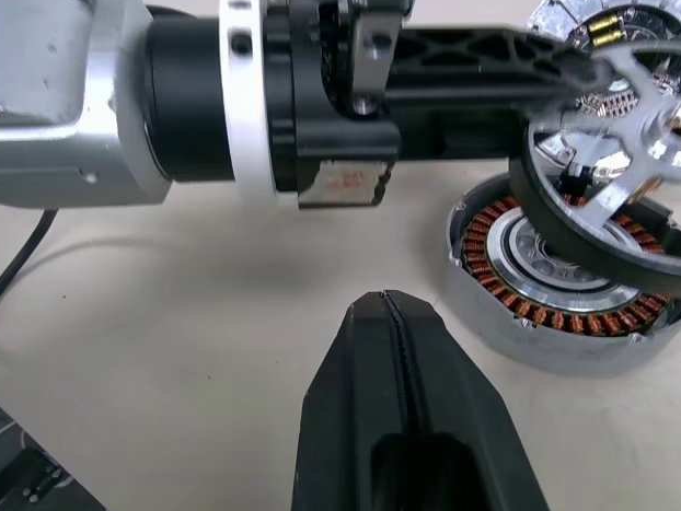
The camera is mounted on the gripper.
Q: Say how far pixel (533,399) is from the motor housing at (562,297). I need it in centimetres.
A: 3.8 cm
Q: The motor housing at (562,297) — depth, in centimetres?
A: 15.3 cm
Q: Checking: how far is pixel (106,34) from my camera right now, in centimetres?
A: 10.1 cm
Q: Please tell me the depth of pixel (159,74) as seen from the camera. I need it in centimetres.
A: 10.7 cm
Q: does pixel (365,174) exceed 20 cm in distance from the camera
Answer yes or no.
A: no
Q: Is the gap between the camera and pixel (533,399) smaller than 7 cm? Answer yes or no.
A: no
